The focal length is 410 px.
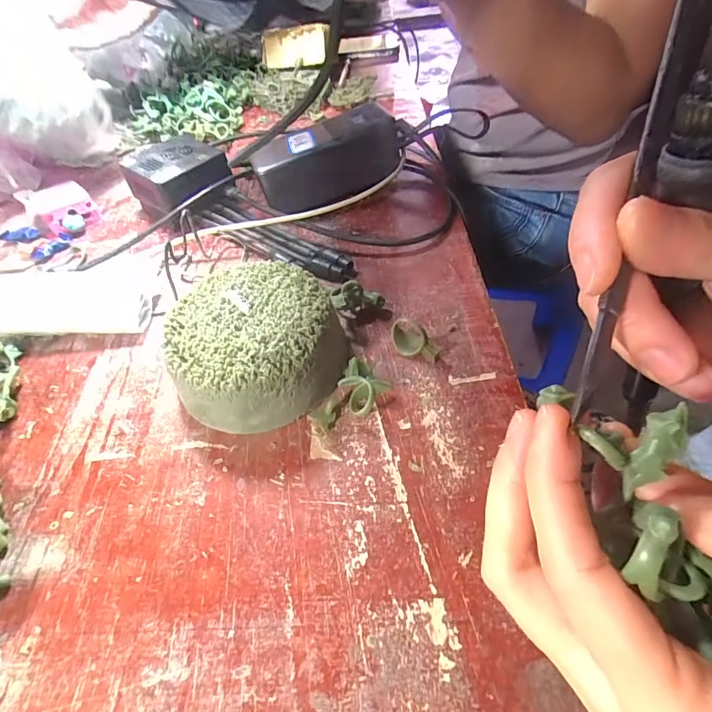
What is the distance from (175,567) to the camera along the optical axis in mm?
193

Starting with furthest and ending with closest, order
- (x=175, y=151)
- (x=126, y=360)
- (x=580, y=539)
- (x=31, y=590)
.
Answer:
(x=175, y=151)
(x=126, y=360)
(x=31, y=590)
(x=580, y=539)

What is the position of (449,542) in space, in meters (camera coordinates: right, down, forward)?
(0.044, 0.088, 0.190)

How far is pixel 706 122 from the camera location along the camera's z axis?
0.368 feet

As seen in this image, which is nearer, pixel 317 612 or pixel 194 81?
pixel 317 612

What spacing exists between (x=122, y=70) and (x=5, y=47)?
27.0 cm

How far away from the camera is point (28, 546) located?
20.6 centimetres

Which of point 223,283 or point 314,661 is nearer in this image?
point 314,661

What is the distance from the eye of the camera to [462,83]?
0.583m

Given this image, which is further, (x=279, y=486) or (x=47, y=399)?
(x=47, y=399)

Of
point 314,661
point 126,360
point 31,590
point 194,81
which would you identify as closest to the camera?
point 314,661

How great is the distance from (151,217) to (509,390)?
0.378m

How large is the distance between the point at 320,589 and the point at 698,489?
0.484 feet

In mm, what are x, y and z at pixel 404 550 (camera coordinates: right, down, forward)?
(23, 91, 190)

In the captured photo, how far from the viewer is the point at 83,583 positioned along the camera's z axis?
0.630ft

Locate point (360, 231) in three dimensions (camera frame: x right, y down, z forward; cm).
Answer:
(0.4, -11.1, 36.3)

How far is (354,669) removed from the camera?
162mm

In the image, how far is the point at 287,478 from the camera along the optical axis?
21.8 cm

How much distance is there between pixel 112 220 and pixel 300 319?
0.998 feet

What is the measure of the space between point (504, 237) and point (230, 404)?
57.0 cm

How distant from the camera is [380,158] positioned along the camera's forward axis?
0.379 m

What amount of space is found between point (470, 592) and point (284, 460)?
0.366ft

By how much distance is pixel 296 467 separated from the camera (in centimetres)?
22.2
